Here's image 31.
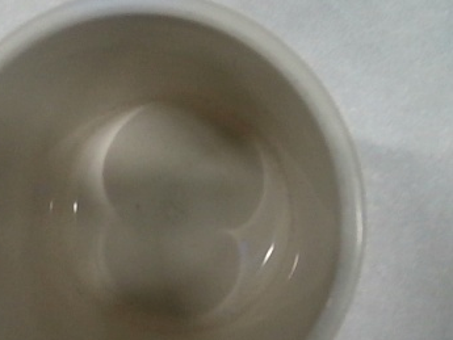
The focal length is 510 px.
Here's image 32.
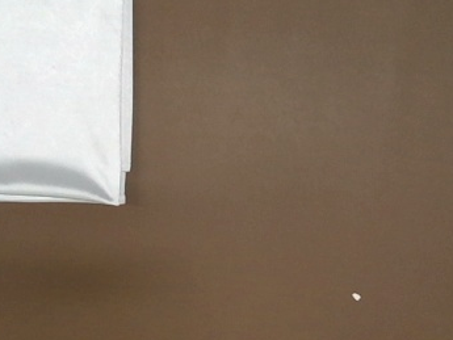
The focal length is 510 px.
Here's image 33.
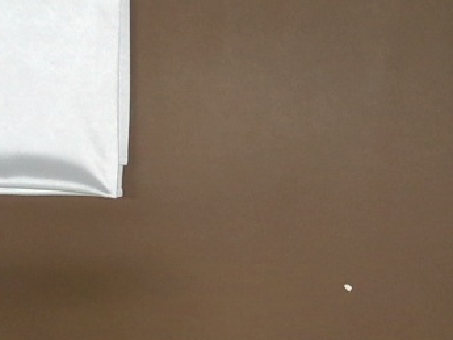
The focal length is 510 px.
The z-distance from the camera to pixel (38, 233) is 58.9 centimeters.
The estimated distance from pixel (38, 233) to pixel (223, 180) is 23.1 centimeters.
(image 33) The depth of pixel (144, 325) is 60.9 centimeters.
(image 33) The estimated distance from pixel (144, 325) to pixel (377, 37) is 44.3 centimeters.
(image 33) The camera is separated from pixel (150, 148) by 60.0 centimeters.
